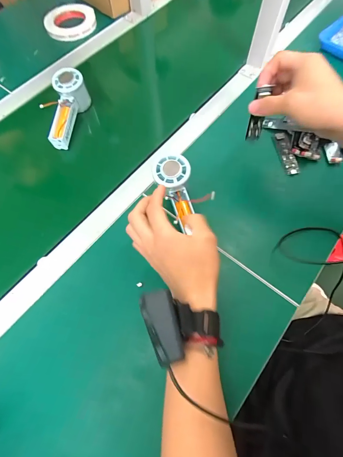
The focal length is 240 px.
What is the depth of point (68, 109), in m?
0.427
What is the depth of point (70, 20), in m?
0.584
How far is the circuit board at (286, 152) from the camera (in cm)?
43.5
